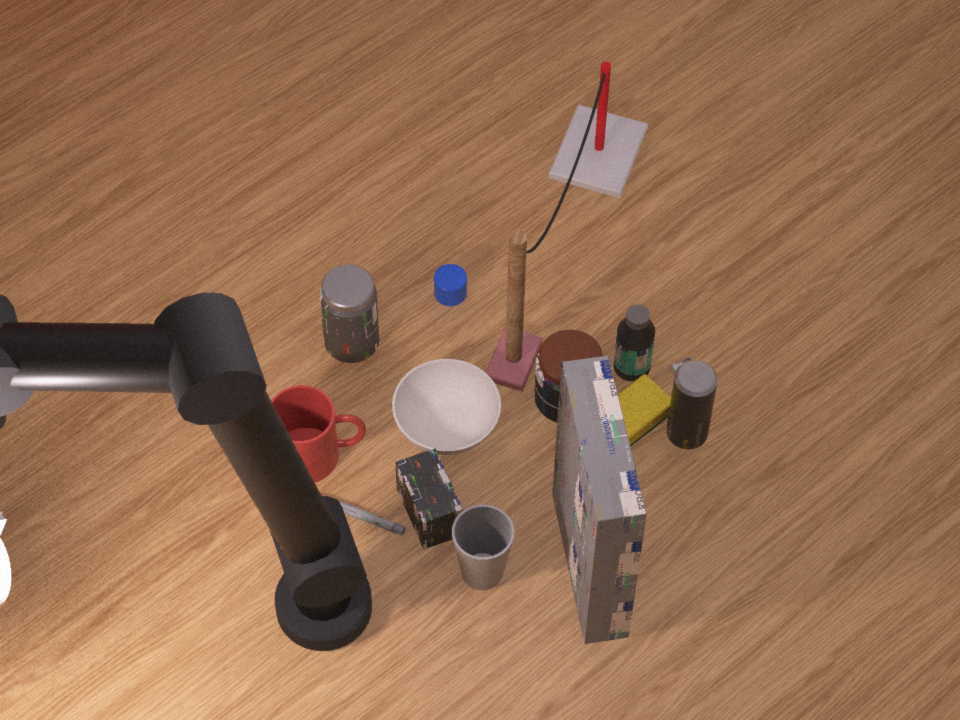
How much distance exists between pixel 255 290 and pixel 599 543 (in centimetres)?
71.4

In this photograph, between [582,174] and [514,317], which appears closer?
[514,317]

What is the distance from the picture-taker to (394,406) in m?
2.741

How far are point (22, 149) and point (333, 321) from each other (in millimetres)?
574

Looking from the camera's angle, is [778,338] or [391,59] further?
[391,59]

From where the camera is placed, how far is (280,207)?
296.9cm

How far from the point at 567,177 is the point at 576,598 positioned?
64.2cm

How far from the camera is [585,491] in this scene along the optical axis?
95.41 inches

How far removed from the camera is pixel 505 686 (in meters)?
2.585

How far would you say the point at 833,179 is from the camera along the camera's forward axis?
3.002m

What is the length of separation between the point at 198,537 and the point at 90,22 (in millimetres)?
867

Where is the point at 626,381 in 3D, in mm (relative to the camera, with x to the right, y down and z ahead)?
(189, 28, 2820)

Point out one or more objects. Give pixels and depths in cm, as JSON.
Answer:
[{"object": "jar", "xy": [349, 313], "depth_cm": 273.7}, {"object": "box", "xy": [597, 499], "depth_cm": 237.5}]

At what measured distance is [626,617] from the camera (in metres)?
2.573

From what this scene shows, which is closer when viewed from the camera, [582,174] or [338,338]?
[338,338]

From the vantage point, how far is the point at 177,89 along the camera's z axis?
10.108 feet

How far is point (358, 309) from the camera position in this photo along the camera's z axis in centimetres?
273.3

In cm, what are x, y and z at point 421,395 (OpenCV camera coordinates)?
(-7.5, 4.5, 279.0)
